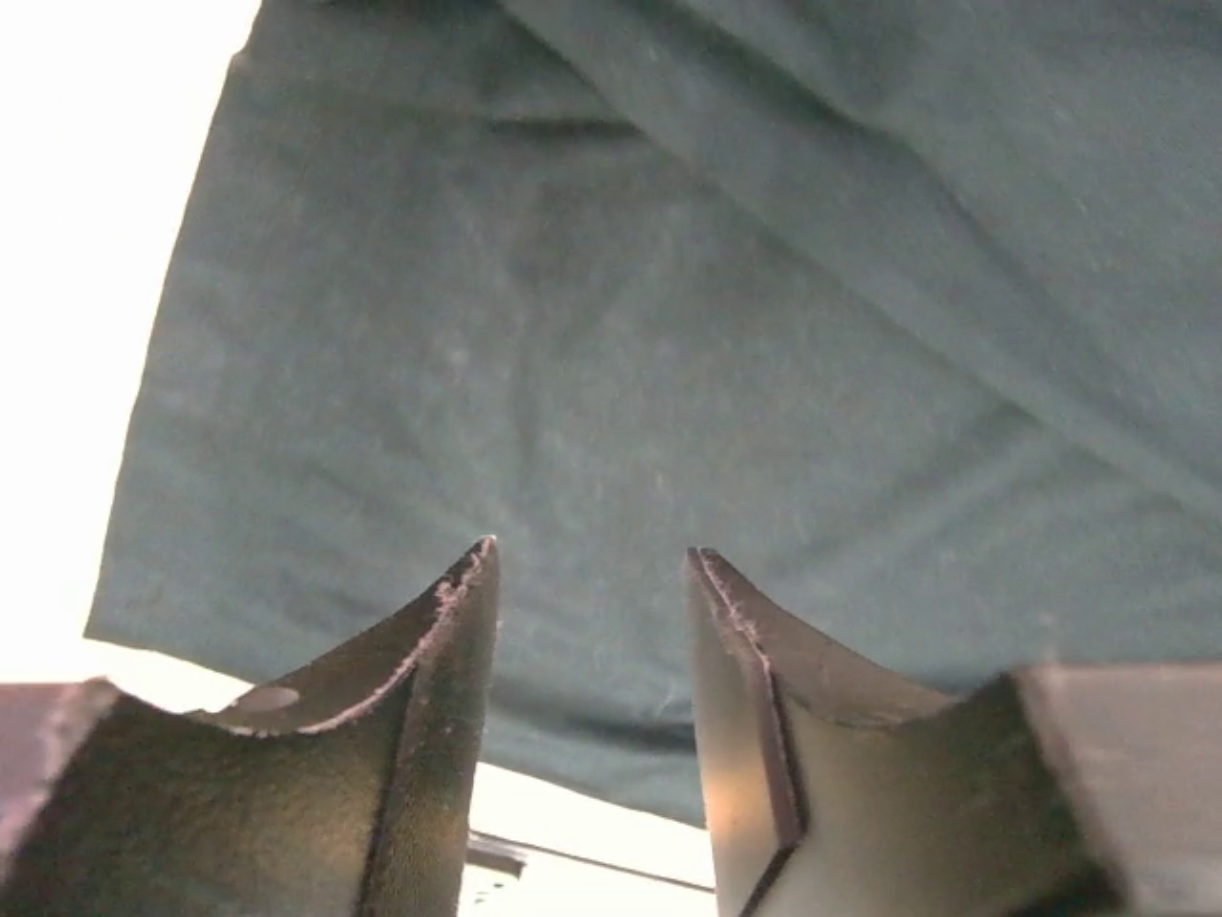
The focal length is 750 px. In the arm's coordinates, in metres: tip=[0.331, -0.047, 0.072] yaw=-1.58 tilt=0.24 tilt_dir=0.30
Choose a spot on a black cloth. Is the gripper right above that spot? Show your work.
Black cloth: at (829, 291)
Where the gripper would land: (614, 395)
Gap right in the image ~ 0.050 m
Gap up in the image ~ 0.031 m
Image right, in the arm's axes = (cos(yaw), sin(yaw)) = (cos(-1.58), sin(-1.58)) = (-0.009, -1.000)
Image up, in the arm's axes = (-sin(yaw), cos(yaw)) = (1.000, -0.009)
Move = gap right * image right + gap up * image up = 0.050 * (-0.009, -1.000) + 0.031 * (1.000, -0.009) = (0.031, -0.050) m
New position = tip + move = (0.331, -0.047) + (0.031, -0.050) = (0.362, -0.097) m
Length of the move = sqrt(0.031**2 + (-0.050)**2) = 0.059 m
Lined up (within 0.02 m)? 0.059 >= 0.02, so no
